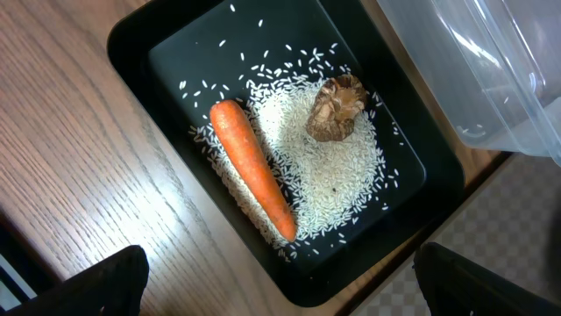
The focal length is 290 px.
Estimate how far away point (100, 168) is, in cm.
24.8
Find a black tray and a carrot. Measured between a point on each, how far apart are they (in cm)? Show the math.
Black tray: pixel (162, 45), depth ≈ 24.6 cm
Carrot: pixel (230, 123), depth ≈ 22.7 cm
Offset in the image plane ≈ 9.5 cm
Depth offset = 24.6 − 22.7 = 1.9 cm
Distance = √(offset in the image plane² + depth offset²) = √(9.5² + 1.9²) = 9.7 cm
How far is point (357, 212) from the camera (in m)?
0.28
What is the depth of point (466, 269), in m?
0.07
